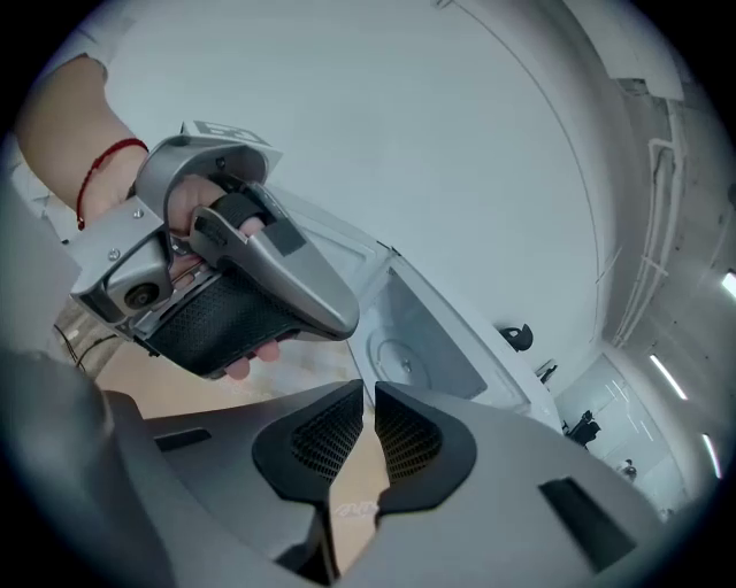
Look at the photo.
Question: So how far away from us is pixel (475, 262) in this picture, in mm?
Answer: about 758 mm

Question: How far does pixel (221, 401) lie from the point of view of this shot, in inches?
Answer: about 6.9 in

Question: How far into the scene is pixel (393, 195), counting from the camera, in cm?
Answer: about 57.6 cm

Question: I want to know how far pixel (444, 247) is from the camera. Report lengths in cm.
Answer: about 70.3 cm

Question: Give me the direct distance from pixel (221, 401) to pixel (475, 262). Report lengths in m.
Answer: about 0.972 m

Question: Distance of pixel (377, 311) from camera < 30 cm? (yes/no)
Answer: no

